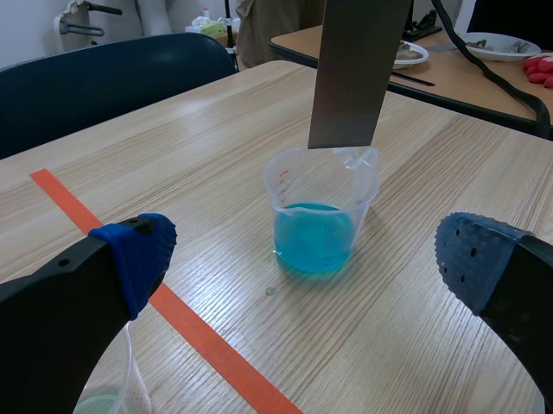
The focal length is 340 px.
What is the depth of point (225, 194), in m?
0.395
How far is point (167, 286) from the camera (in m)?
0.297
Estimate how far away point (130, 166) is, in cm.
43.6
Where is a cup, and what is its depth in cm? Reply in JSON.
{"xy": [323, 190], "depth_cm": 33.8}
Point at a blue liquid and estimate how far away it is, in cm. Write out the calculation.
Location: (314, 243)
Endpoints: (275, 237), (353, 237)
Size in the image = 353 − 275 = 78 px
Actual size ≈ 6.7 cm
Distance from the camera = focal length × actual size ÷ size in the image = 340 × 6.7 ÷ 78 = 29.2 cm
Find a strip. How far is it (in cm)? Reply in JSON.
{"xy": [244, 379], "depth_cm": 23.9}
